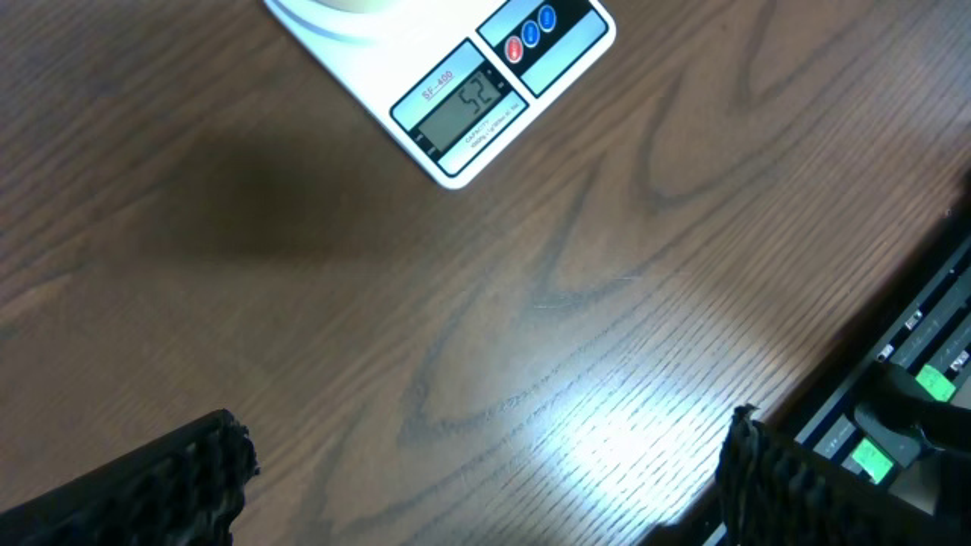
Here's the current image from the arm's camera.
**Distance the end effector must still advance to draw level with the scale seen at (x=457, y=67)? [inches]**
~9.9 inches.

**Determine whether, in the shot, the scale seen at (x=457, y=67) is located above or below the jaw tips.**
Above.

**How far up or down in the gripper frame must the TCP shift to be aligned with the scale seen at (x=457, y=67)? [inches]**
Up: 2.1 inches.

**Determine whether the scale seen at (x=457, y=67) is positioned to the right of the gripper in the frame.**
No.

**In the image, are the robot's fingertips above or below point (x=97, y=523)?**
Above.

